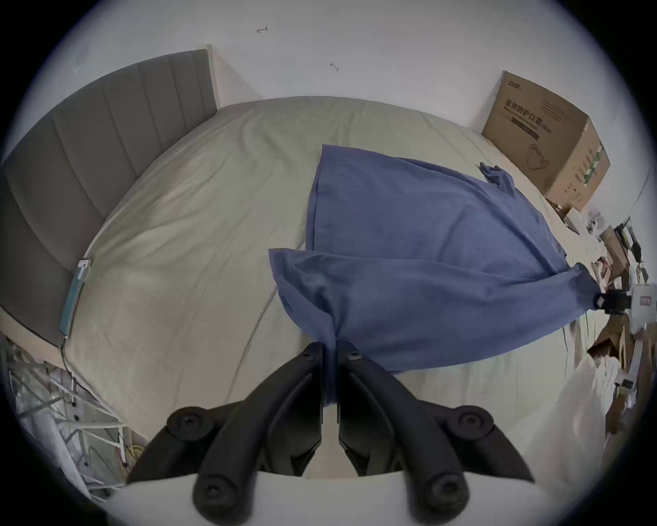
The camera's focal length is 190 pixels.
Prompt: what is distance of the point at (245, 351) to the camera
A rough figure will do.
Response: About 151 millimetres

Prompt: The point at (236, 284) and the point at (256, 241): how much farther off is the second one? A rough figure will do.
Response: About 32 millimetres

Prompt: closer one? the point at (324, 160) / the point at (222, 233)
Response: The point at (222, 233)

